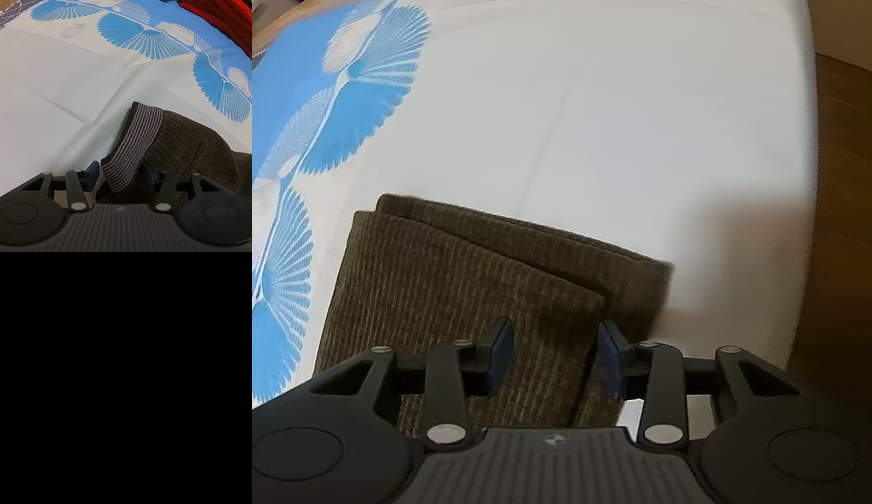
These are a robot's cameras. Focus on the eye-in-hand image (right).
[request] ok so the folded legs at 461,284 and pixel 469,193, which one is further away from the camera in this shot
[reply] pixel 469,193
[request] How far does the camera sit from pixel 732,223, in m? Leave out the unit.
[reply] 0.200
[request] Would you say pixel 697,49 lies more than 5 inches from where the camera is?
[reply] Yep.
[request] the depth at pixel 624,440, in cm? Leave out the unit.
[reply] 5.8
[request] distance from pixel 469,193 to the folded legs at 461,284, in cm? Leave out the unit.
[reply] 9.0
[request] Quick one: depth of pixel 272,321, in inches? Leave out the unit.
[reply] 12.8
